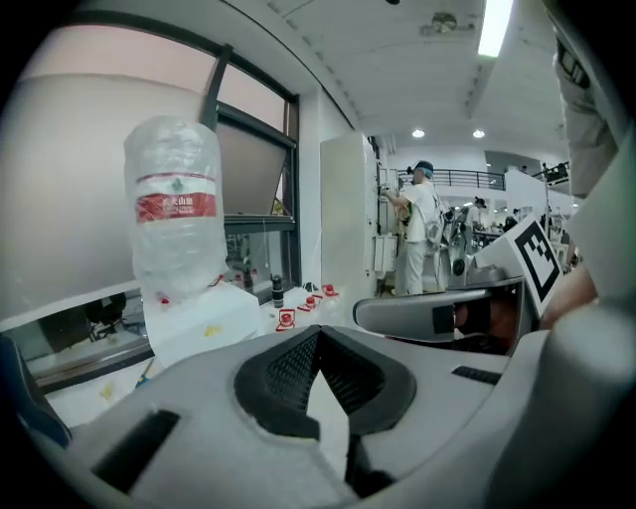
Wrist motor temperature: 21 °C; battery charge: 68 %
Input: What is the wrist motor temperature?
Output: 21 °C
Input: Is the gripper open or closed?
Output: It looks closed.
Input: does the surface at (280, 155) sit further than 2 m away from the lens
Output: Nope
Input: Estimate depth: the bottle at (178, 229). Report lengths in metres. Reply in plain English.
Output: From the viewpoint of this photo, the bottle at (178, 229) is 0.26 m away.
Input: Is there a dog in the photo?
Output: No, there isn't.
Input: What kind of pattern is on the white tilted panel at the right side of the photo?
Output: A black and white square marker pattern
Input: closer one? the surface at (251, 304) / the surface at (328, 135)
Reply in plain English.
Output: Between the surface at (251, 304) and the surface at (328, 135), the one that comes first in depth is the surface at (251, 304).
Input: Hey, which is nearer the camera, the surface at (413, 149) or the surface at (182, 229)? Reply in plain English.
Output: The nearer to the camera, of the surface at (413, 149) and the surface at (182, 229), is the surface at (182, 229).
